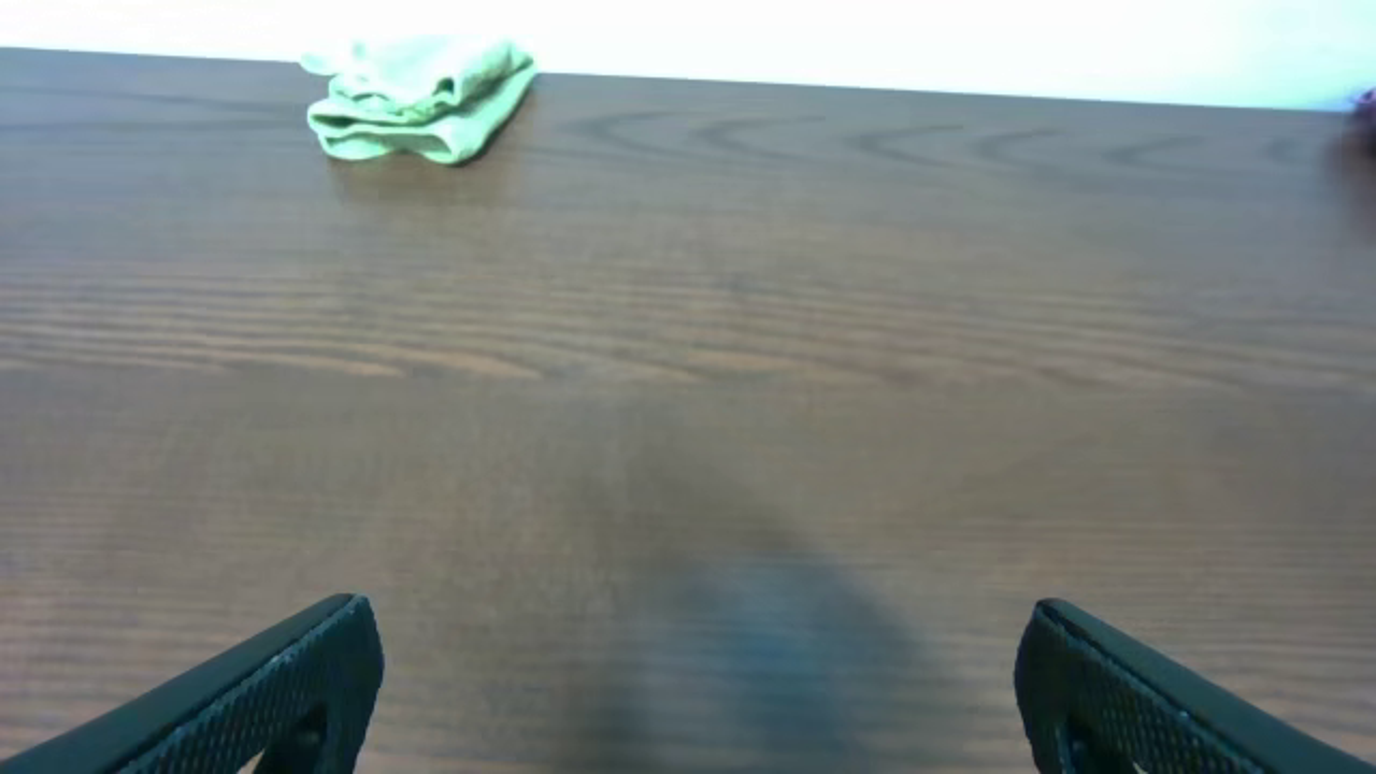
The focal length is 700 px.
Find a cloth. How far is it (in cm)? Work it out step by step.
Position in the image: (426, 93)
Opposite edges: (323, 99), (521, 99)
Apparent span = 521 - 323 = 198 px
Actual span: about 12.9 cm
Depth = focal length * actual span / apparent span = 700 * 12.9 / 198 = 45.6 cm
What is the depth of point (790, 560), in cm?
26.0
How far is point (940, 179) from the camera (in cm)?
47.5
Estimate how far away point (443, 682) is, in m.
0.220
